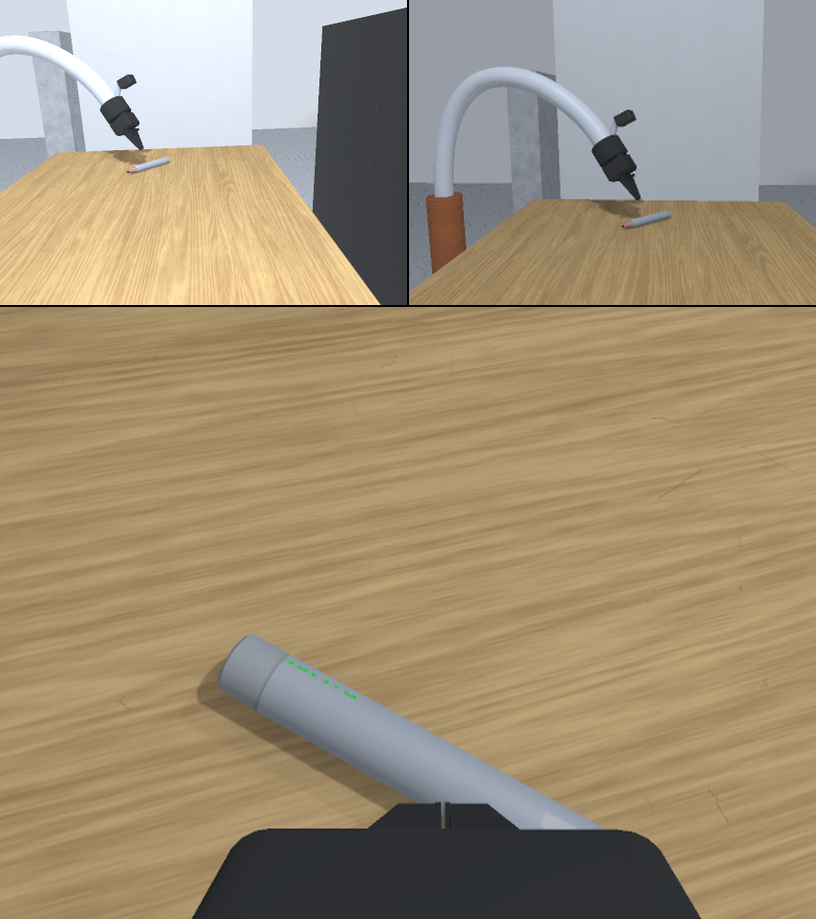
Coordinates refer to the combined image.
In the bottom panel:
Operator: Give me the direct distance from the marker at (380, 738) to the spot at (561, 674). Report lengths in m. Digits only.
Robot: 0.064
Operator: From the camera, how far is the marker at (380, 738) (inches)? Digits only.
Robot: 7.7
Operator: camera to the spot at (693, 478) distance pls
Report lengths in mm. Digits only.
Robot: 268
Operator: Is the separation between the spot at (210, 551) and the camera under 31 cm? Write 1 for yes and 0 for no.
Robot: 1
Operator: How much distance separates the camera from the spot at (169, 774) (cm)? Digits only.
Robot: 20.5
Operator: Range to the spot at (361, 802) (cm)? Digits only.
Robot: 20.6
